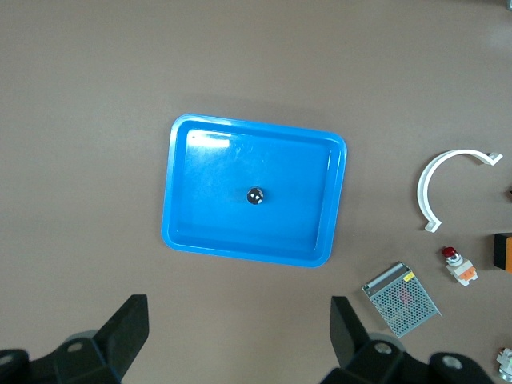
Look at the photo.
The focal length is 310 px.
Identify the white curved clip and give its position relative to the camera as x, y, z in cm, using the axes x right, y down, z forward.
(34.8, 5.6, 60.8)
